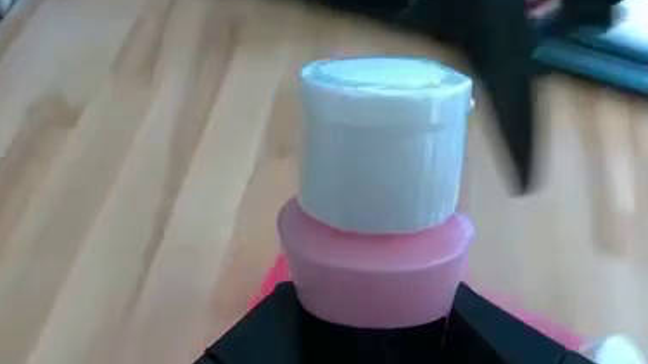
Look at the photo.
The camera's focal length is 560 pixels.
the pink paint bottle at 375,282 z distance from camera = 8 centimetres
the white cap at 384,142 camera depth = 8 centimetres
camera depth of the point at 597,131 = 54 centimetres
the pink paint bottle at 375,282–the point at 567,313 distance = 38 centimetres
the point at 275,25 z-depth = 53 centimetres
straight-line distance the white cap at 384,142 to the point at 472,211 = 39 centimetres
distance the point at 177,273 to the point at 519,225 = 27 centimetres
